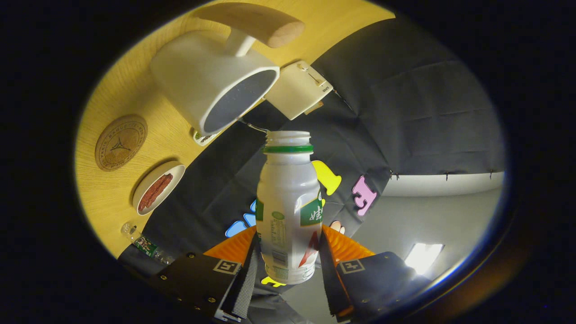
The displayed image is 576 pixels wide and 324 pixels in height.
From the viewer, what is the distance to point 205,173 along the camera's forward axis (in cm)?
63.0

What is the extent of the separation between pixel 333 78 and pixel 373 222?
1924 mm

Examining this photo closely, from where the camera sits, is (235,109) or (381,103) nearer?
(235,109)

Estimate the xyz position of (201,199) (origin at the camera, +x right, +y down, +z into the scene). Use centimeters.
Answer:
(-44.2, 18.0, 61.4)

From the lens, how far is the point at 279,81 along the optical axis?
1.346 feet

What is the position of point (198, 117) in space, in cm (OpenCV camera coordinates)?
(-5.3, -3.2, 6.7)

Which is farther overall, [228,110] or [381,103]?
[381,103]

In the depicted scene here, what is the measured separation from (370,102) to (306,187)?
3.747 ft

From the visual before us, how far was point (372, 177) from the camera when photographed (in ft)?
4.02

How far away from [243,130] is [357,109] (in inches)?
35.81

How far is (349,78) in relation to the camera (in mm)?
793

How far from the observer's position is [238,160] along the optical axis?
70.6cm

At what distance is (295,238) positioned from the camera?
9.8cm

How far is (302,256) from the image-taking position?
10.2 centimetres

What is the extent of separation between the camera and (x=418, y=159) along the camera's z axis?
998 millimetres

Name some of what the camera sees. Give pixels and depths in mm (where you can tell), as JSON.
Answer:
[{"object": "pale wooden table", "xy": [112, 193]}, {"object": "white ceramic cup", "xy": [211, 81], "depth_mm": 56}, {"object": "round cork coaster", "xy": [120, 142]}, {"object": "uncapped white plastic juice bottle", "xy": [288, 207], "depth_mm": 94}]

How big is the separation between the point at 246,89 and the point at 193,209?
2.366ft

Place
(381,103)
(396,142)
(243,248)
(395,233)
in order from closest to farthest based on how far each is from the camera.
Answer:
(243,248) < (381,103) < (396,142) < (395,233)
